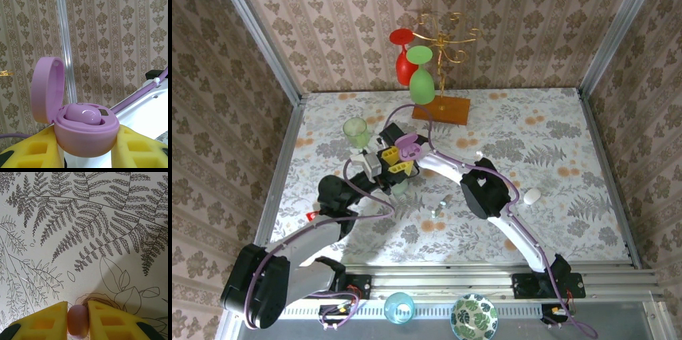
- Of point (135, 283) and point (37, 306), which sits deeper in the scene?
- point (37, 306)
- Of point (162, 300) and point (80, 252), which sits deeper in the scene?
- point (80, 252)
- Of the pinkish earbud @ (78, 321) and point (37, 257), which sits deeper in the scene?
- point (37, 257)
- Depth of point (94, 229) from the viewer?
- 0.096 m
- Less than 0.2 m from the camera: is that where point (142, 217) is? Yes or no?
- yes
